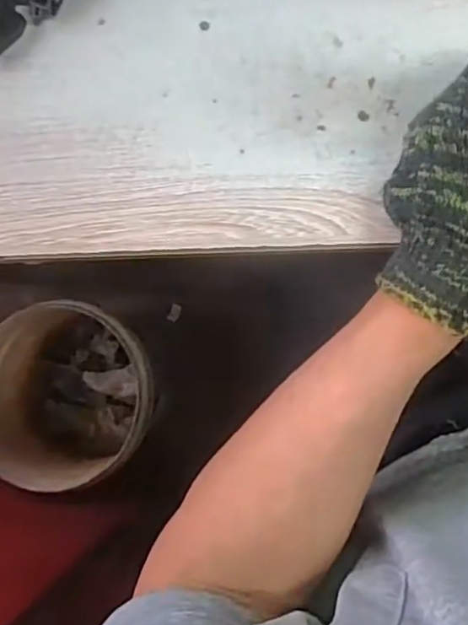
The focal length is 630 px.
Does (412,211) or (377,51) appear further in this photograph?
(377,51)

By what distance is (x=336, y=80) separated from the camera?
0.359 meters

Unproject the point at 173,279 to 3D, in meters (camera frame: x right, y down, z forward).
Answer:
(-0.108, -0.062, 1.137)

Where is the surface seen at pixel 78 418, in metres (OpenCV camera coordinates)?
(-0.259, 0.173, 1.107)

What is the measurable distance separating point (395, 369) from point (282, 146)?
0.480 feet

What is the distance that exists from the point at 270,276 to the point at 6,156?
2.757ft

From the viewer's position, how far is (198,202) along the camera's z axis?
37.1cm

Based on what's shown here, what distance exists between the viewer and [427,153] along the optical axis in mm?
290

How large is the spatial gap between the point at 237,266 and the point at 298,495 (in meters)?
0.864

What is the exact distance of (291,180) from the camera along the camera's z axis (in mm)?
363

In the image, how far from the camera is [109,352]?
1.076 meters

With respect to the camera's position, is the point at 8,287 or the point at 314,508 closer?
the point at 314,508

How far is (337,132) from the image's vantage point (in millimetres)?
359

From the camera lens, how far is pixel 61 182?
15.23 inches

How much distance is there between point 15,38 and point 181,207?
0.155m

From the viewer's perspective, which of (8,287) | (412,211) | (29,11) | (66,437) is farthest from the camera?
(8,287)

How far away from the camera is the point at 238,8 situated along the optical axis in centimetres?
36.9

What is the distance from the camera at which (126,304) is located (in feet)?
3.581

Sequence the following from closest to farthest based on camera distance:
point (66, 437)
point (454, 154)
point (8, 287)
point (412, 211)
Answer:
point (454, 154) < point (412, 211) < point (66, 437) < point (8, 287)

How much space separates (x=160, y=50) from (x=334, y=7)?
4.34 inches

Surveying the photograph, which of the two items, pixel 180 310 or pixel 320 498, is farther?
pixel 180 310

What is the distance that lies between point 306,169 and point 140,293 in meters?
0.773

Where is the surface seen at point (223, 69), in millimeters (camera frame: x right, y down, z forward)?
(-7, -149, 372)
